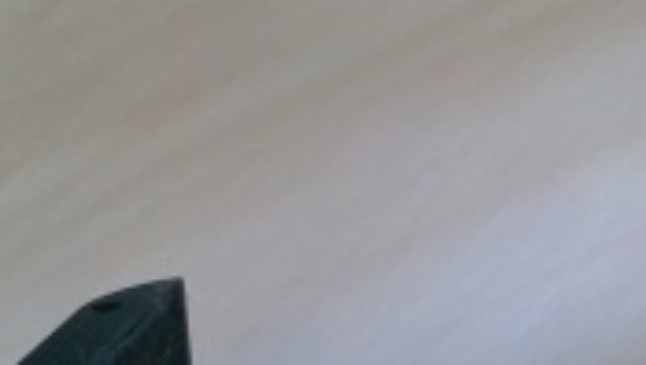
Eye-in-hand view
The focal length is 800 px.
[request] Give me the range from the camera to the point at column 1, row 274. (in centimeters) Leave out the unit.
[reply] 15.5
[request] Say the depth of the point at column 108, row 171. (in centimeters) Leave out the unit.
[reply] 16.8
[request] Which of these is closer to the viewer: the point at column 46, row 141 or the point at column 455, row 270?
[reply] point at column 455, row 270
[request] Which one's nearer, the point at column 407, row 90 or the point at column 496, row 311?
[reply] point at column 496, row 311
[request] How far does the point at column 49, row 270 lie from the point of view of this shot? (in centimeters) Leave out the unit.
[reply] 15.4
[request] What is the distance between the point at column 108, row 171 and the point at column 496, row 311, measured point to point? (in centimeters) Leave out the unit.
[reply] 8.3
